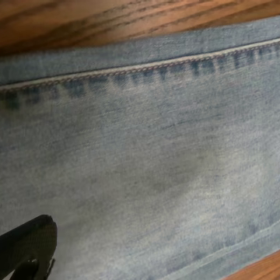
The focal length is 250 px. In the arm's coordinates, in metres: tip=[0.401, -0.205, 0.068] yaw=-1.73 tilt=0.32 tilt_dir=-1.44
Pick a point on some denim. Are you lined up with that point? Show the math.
Denim: pixel (176, 156)
Where the gripper would land: (140, 153)
Gap right in the picture: about 0.024 m
Gap up in the picture: about -0.005 m
Picture right, in the arm's axes = (cos(yaw), sin(yaw)) = (cos(-1.73), sin(-1.73)) = (-0.159, -0.987)
Picture up, in the arm's axes = (-sin(yaw), cos(yaw)) = (0.987, -0.159)
Move = gap right * picture right + gap up * picture up = 0.024 * (-0.159, -0.987) + (-0.005) * (0.987, -0.159) = (-0.009, -0.023) m
New position = tip + move = (0.401, -0.205) + (-0.009, -0.023) = (0.392, -0.228) m
Distance to move = sqrt((-0.009)^2 + (-0.023)^2) = 0.025 m
Lined up (within 0.02 m)? 0.025 >= 0.02, so no
